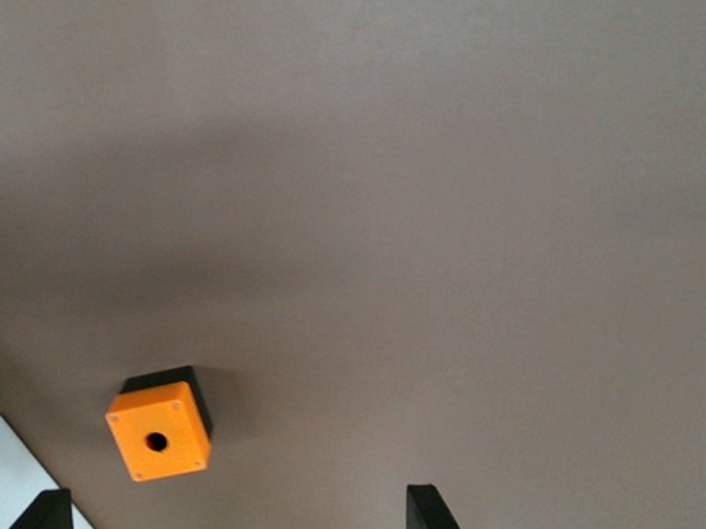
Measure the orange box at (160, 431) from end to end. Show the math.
Real size ≈ 9.7 cm
Endpoints: (149, 374), (169, 474)
Size in pixels = √((169 - 149)² + (474 - 374)²) = 102 px
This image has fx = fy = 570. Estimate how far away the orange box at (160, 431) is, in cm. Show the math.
Distance from the camera = focal length × real size / size in pixels = 570 × 9.7 / 102 = 54.2 cm
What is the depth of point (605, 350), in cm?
53.8
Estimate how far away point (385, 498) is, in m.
0.611
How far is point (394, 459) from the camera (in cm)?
59.1
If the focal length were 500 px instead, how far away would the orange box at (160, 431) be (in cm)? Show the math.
Distance from the camera = focal length × real size / size in pixels = 500 × 9.7 / 102 = 47.5 cm
